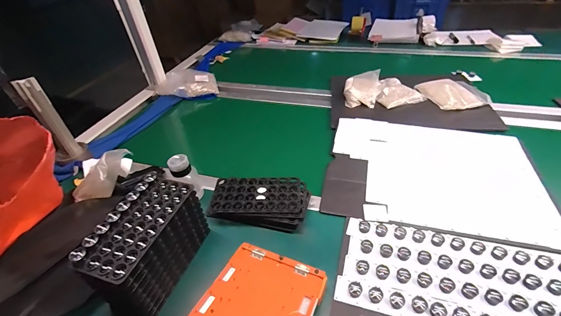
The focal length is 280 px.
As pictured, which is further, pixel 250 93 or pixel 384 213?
pixel 250 93

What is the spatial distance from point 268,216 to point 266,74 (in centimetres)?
97.9

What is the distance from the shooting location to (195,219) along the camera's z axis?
54.3 centimetres

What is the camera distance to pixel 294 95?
1014mm

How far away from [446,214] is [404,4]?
2.122 m

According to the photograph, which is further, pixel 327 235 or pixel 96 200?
pixel 96 200

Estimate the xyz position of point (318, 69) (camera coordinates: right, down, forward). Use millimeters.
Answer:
(195, -447, 1418)

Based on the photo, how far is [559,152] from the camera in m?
0.722

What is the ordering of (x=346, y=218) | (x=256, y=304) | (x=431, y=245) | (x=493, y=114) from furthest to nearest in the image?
(x=493, y=114), (x=346, y=218), (x=431, y=245), (x=256, y=304)

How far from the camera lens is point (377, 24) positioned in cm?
145.0

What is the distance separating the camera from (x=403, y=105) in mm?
897

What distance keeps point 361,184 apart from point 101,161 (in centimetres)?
58.5

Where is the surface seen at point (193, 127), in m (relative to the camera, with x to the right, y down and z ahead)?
(-0.338, -0.118, 1.084)

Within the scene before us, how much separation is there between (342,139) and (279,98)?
337mm

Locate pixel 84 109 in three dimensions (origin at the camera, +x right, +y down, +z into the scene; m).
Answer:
(-0.946, -0.237, 1.356)

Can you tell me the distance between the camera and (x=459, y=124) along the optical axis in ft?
2.643

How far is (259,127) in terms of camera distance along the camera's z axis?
1.009 meters

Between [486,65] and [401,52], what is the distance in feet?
1.163

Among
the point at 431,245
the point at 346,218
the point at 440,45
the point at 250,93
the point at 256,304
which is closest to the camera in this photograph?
the point at 256,304

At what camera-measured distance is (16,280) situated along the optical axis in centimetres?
51.3

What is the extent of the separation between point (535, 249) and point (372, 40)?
108.2 centimetres

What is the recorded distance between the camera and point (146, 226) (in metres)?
0.454
